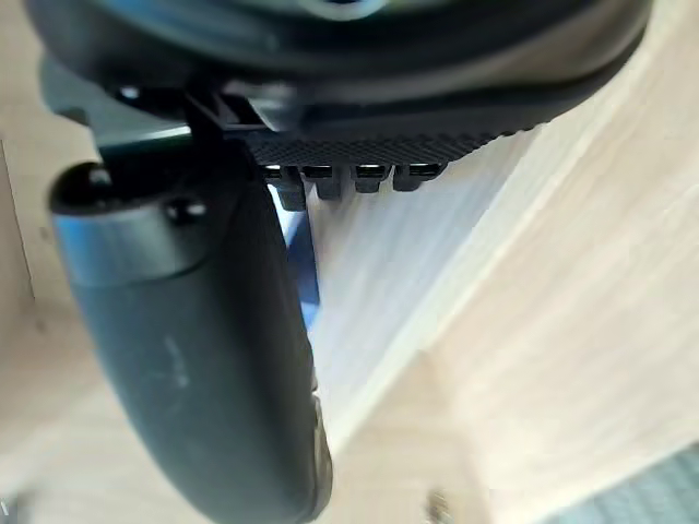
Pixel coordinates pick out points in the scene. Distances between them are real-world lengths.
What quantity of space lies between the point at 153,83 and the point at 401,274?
0.12 metres

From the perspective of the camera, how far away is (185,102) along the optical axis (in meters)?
0.05

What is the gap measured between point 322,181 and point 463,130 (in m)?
0.06

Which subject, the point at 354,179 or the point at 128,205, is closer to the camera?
the point at 128,205

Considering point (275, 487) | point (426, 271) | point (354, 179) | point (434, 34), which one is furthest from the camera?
point (426, 271)

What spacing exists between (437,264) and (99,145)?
0.12 metres

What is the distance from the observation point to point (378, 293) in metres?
0.16

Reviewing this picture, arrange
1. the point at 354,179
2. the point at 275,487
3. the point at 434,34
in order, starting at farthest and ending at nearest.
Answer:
the point at 354,179
the point at 275,487
the point at 434,34

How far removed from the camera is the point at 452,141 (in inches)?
2.80

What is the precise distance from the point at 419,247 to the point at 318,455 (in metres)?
0.09

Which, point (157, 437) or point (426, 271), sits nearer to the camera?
point (157, 437)

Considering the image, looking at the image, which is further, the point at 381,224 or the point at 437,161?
the point at 381,224

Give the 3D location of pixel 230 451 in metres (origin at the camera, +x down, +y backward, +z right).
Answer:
(0.036, -0.064, -0.024)

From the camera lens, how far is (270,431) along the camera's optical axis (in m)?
0.07

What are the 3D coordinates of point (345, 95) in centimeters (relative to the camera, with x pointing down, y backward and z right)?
(-2.6, -5.1, -0.2)

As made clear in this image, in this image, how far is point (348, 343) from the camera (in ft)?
0.62

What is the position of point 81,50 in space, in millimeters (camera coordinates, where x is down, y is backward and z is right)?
(-28, -43, -36)

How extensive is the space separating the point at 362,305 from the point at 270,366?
11.4 cm

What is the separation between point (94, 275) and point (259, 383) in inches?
1.25

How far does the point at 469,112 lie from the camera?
57 mm

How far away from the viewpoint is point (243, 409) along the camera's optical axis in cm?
6.2

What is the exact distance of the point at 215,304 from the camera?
0.05 meters

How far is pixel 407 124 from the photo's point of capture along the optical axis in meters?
0.06
